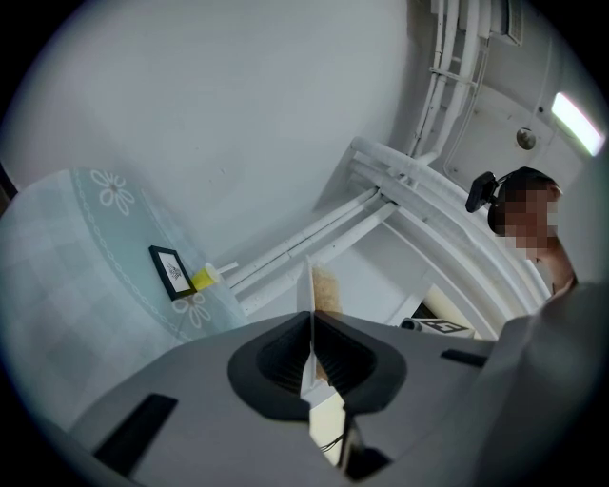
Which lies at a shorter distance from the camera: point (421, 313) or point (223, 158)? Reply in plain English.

Point (223, 158) is the nearer one.

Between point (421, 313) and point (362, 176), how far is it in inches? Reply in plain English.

The distance is about 50.2 inches.

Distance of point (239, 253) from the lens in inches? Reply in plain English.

Roughly 41.2 inches.

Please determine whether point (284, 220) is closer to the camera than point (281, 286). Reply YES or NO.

NO

